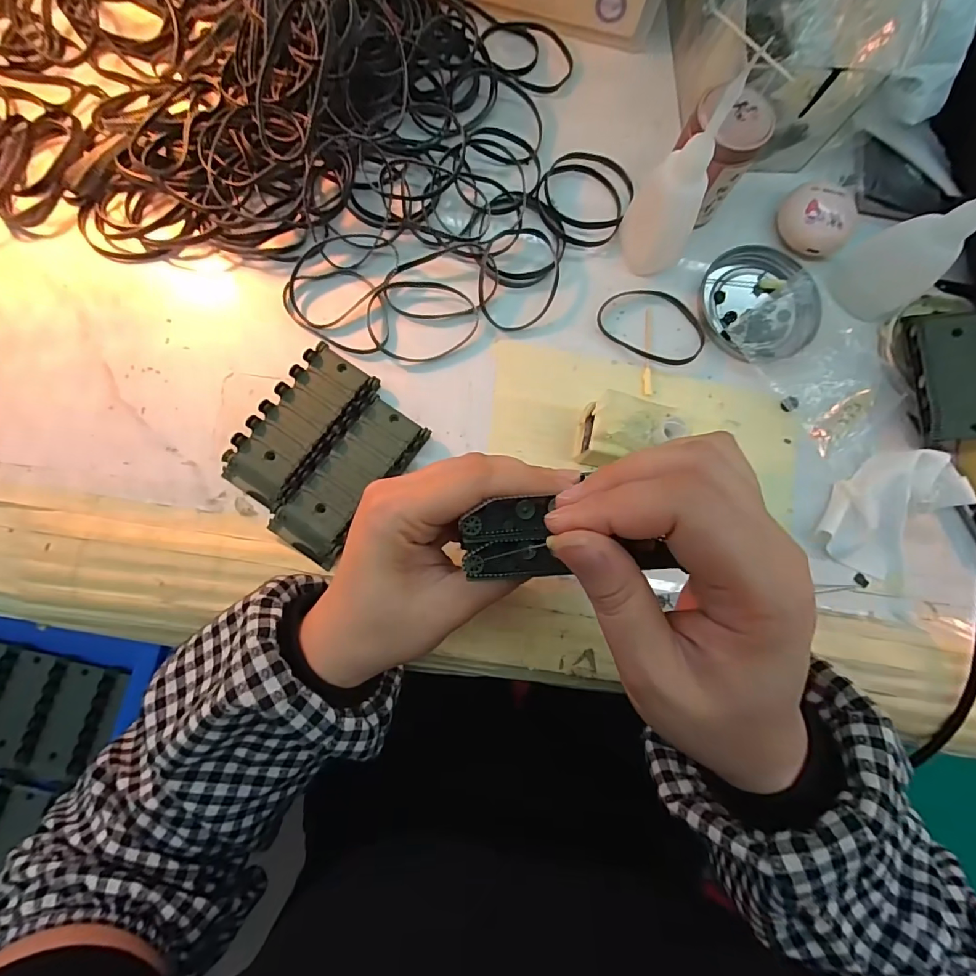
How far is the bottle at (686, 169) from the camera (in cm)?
26.3
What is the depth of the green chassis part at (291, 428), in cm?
27.3
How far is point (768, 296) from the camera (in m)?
0.305
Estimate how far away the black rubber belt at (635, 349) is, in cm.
30.5
